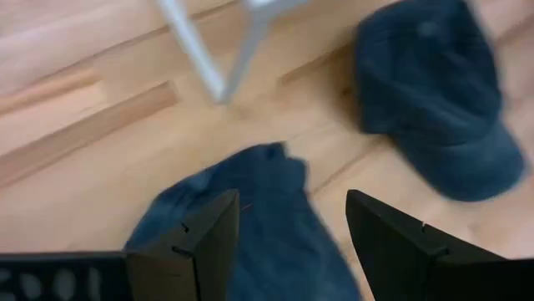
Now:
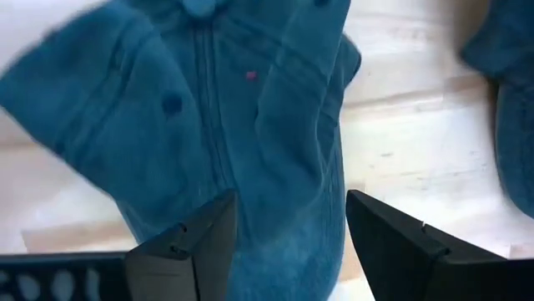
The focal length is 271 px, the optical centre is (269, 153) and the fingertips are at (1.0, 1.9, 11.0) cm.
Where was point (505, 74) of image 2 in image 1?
[393, 132]
